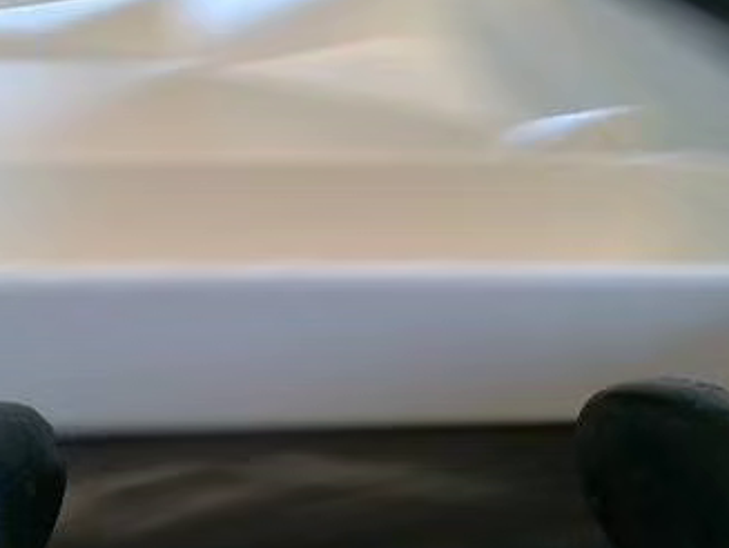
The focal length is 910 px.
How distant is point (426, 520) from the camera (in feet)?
0.42

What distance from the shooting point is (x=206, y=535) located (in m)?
0.12

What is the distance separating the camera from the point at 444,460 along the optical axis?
0.13 meters

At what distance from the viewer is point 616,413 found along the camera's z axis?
0.311ft

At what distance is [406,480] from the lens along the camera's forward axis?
0.432ft

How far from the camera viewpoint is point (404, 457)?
0.14 meters

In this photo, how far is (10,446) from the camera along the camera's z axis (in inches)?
3.14

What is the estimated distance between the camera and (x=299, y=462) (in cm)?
13.3
